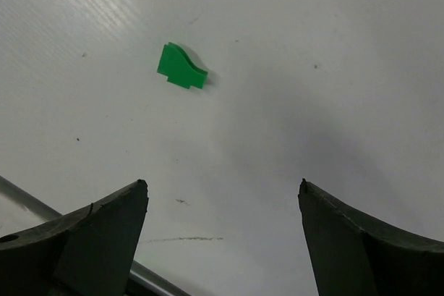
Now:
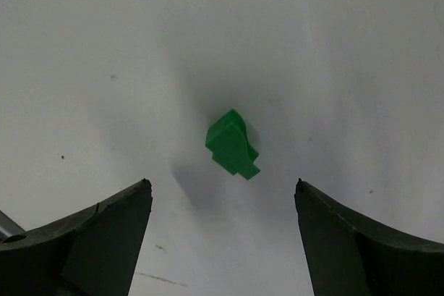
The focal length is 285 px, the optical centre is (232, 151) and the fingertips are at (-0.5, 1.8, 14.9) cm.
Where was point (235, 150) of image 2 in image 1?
[182, 68]
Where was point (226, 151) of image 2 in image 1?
[176, 71]
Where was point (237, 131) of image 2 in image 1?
[176, 52]
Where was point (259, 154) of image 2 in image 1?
[208, 72]
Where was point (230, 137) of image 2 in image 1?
[174, 59]
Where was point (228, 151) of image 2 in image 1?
[177, 71]
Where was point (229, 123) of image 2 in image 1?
[167, 47]
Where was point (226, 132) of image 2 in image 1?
[167, 53]
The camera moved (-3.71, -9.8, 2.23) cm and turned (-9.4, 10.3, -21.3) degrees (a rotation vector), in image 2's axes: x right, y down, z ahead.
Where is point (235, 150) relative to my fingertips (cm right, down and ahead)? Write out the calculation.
In image 1: (182, 68)
Lens distortion: small
Corrected for the turn = (182, 68) rotated by (9.4, -10.3, 21.3) degrees = (170, -14)
Disparity in y = -14 - 150 = -164 px
Pixels from centre = -14 - 151 = -165 px
Depth = (focal length × move down - pixels from centre × move ahead) / disparity = (285 × (-9.8) - (-165) × 2.23) / (-164) = (-2793 - (-367.95)) / (-164) = -2425.05 / (-164) = 14.8 cm
Right of the camera = (x - centre x) × depth / focal length = (235 - 232) × 14.8 / 285 = 0.2 cm
Down from the camera = (y - centre y) × depth / focal length = (150 - 151) × 14.8 / 285 = -0.1 cm
Offset = (right, down, depth) - fingertips = (0.2, -0.1, 14.8) - (-0.5, 1.8, 14.9) = (0.7, -1.9, -0.1) cm
Would closing now pinch that exact spot? maybe
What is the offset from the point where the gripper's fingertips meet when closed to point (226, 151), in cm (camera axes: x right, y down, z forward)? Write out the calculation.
In image 1: (176, 71)
Lens distortion: small
Corrected for the turn = (176, 71) rotated by (9.4, -10.3, 21.3) degrees = (162, -14)
Disparity in y = -14 - 151 = -165 px
Pixels from centre = -14 - 151 = -165 px
Depth = (focal length × move down - pixels from centre × move ahead) / disparity = (285 × (-9.8) - (-165) × 2.23) / (-165) = (-2793 - (-367.95)) / (-165) = -2425.05 / (-165) = 14.7 cm
Right of the camera = (x - centre x) × depth / focal length = (226 - 232) × 14.7 / 285 = -0.3 cm
Down from the camera = (y - centre y) × depth / focal length = (151 - 151) × 14.7 / 285 = 0.0 cm
Offset = (right, down, depth) - fingertips = (-0.3, 0.0, 14.7) - (-0.5, 1.8, 14.9) = (0.2, -1.8, -0.2) cm
Would closing now pinch that exact spot? maybe
